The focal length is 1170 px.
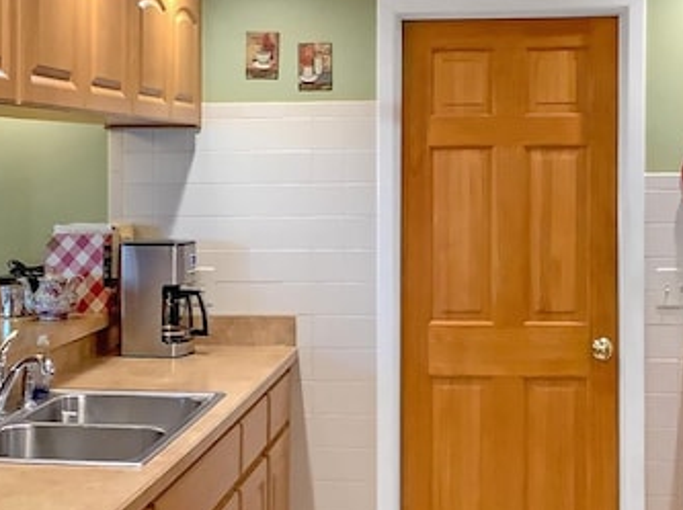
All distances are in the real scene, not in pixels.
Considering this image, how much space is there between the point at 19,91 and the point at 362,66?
62.0 inches

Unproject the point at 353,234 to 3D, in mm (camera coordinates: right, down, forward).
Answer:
(42, -69, 3917)

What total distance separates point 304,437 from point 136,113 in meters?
1.29

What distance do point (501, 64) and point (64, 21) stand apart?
5.44 feet

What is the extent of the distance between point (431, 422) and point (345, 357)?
0.38 m

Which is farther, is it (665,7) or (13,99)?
(665,7)

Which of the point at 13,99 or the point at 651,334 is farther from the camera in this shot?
the point at 651,334

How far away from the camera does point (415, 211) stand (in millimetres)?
3971

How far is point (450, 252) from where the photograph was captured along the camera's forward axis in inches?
156

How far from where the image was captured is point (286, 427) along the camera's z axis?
3.80 metres

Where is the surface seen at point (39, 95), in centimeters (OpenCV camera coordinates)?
(-68, -36, 264)

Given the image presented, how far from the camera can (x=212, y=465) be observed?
9.05 ft

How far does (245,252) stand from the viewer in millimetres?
3969

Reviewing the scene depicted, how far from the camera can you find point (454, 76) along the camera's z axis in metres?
3.94

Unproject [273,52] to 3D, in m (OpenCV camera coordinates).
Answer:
(-0.23, -0.68, 3.91)

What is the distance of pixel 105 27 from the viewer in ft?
9.99

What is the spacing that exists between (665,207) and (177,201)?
5.33 feet

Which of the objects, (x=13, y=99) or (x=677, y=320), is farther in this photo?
(x=677, y=320)

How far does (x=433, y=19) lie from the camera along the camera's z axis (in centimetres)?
391

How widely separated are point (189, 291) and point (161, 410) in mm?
712

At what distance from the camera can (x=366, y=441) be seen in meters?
3.94
